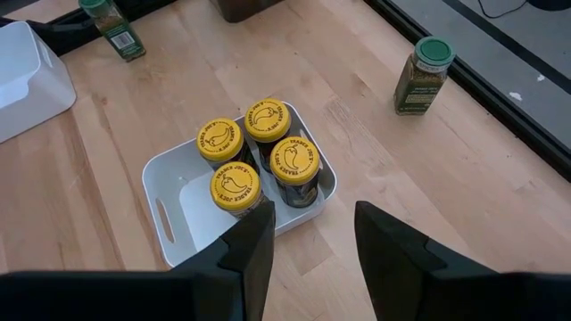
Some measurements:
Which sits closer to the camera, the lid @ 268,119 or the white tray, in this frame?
The lid
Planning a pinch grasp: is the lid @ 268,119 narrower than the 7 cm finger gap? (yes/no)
Yes
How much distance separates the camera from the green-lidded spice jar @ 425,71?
33.7 cm
